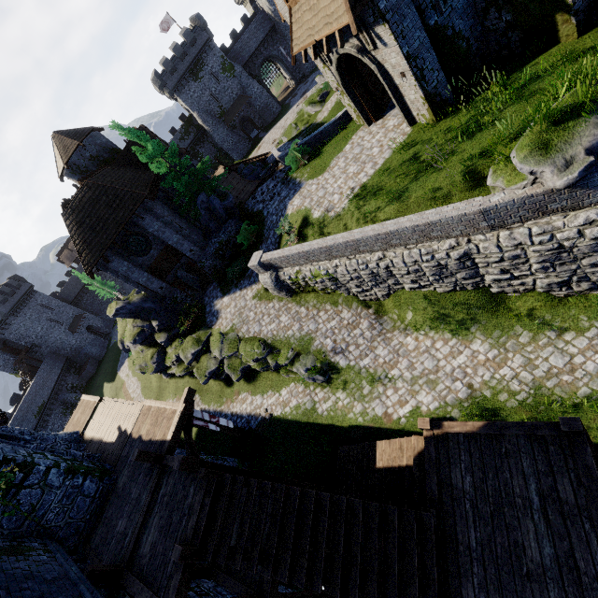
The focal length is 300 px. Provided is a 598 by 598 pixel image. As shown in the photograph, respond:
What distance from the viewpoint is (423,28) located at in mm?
10023

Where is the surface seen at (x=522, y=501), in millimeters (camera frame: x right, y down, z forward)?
(4534, 4099, 6059)

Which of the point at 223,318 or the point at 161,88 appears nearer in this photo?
the point at 223,318

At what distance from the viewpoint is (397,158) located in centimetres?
1255

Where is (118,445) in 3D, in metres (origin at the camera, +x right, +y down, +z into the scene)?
(-8.37, 6.77, 13.84)

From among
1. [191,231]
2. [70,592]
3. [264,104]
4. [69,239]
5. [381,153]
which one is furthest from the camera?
[69,239]

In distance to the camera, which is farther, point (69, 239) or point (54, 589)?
point (69, 239)

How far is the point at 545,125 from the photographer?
7.38 m

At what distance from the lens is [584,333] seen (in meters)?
9.17

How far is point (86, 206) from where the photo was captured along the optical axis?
20.1 m

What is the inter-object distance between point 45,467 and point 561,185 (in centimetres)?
1828

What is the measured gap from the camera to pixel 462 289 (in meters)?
11.3

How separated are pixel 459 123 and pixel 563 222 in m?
5.25

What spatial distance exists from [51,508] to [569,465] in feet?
51.4

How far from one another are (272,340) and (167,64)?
4998 centimetres

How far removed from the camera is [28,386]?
1820 inches

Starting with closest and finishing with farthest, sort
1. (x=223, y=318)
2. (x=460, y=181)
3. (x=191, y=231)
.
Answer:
(x=460, y=181), (x=223, y=318), (x=191, y=231)

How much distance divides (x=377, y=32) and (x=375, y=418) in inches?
556

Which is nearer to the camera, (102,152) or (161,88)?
(102,152)

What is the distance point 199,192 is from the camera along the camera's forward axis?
23.9 metres

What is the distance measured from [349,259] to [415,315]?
374cm

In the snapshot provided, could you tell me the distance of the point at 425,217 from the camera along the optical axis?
388 inches

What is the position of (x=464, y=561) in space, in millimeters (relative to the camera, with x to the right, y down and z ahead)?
(3441, 5437, 6203)
